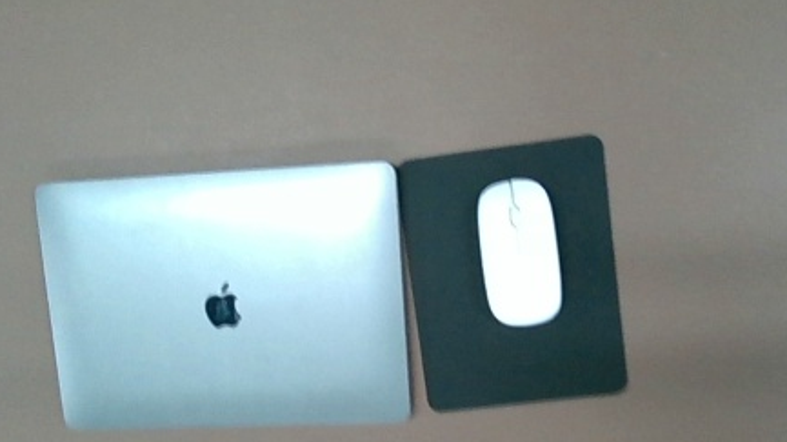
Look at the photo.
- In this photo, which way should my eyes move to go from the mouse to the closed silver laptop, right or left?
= left
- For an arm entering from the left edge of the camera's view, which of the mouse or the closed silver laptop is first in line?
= the closed silver laptop
